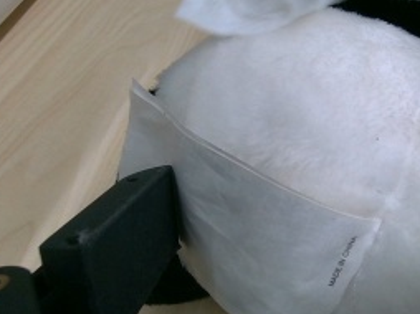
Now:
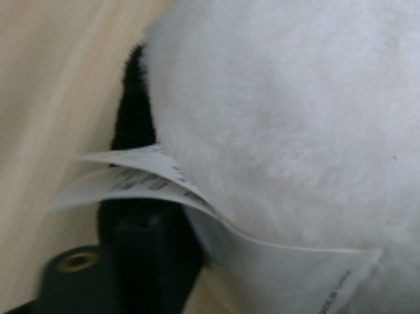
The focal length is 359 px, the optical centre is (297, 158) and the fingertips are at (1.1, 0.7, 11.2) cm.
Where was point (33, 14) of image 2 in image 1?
[92, 87]
